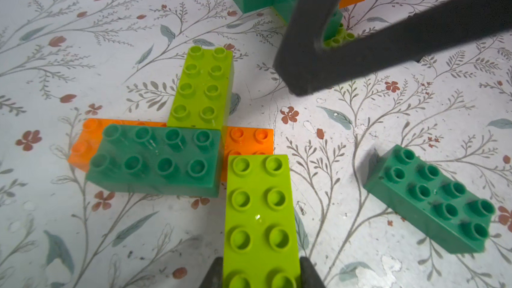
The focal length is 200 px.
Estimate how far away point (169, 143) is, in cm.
10.0
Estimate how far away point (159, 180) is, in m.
0.099
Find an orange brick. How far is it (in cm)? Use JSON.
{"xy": [85, 146], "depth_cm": 11.9}
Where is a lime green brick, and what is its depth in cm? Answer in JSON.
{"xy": [261, 269], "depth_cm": 7.9}
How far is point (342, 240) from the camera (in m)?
0.124
